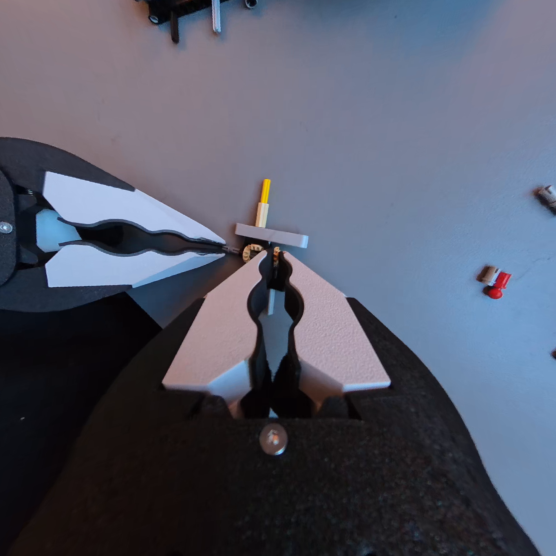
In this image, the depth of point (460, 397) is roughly 15 cm.
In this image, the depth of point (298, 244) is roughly 16 cm.
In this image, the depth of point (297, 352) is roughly 7 cm.
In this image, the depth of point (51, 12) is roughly 19 cm.
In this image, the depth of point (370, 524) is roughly 4 cm.
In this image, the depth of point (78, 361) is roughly 19 cm.
